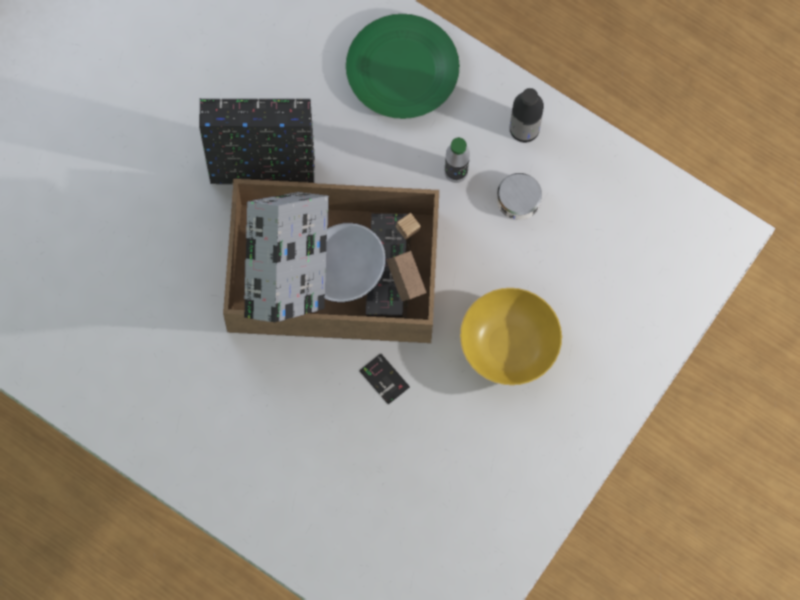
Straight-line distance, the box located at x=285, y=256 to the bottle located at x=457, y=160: 0.42 m.
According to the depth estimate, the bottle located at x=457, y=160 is 4.21 m from the camera.
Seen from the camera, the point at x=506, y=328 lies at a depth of 4.23 m.
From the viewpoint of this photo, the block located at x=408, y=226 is 4.17 m away.
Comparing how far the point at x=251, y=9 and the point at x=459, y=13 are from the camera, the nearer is the point at x=251, y=9.
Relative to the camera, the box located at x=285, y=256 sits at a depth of 3.99 m.
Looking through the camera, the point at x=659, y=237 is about 4.29 m away.
